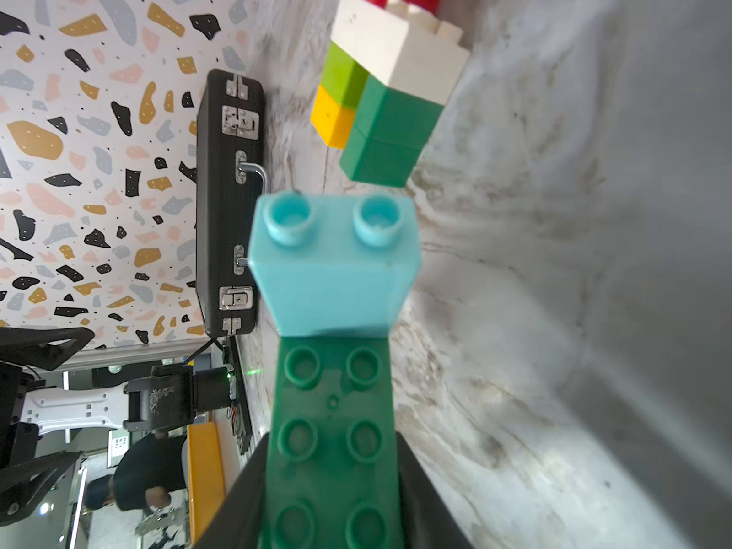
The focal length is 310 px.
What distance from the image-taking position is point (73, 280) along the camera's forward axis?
1.917ft

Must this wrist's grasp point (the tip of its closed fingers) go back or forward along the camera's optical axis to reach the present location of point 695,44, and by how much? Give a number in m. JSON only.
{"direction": "back", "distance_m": 0.017}

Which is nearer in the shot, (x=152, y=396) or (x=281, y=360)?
(x=281, y=360)

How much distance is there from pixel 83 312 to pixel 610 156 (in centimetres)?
89.9

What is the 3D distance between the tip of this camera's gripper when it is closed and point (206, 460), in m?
0.760

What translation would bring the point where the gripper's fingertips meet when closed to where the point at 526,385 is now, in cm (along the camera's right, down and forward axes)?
(6.3, -1.5, 1.5)

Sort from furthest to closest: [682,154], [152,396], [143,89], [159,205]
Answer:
[159,205]
[143,89]
[152,396]
[682,154]

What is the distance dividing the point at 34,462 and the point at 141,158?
0.488m

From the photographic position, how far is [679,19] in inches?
3.14

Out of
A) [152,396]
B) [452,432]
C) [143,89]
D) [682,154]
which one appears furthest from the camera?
[143,89]

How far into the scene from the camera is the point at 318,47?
0.791ft

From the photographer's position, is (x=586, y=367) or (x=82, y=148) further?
(x=82, y=148)

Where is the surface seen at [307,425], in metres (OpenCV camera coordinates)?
(-0.015, 0.035, 0.076)

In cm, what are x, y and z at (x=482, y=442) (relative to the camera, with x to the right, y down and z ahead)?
(4.3, 6.0, 12.4)

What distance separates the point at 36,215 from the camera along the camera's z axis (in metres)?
0.494

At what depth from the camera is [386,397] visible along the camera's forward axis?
0.263 feet

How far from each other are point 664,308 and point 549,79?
69 millimetres

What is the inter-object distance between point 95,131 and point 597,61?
662 mm

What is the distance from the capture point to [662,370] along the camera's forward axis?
0.083m

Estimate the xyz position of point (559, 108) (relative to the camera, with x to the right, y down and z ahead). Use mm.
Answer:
(58, -47, 101)

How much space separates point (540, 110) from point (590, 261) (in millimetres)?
47

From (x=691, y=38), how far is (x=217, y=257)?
0.373 meters

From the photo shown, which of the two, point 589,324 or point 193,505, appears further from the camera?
point 193,505

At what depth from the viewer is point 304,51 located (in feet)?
0.862

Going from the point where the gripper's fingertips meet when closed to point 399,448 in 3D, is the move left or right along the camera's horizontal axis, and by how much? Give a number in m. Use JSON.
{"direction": "right", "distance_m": 0.019}

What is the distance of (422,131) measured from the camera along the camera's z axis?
140mm

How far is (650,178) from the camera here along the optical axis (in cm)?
8.4
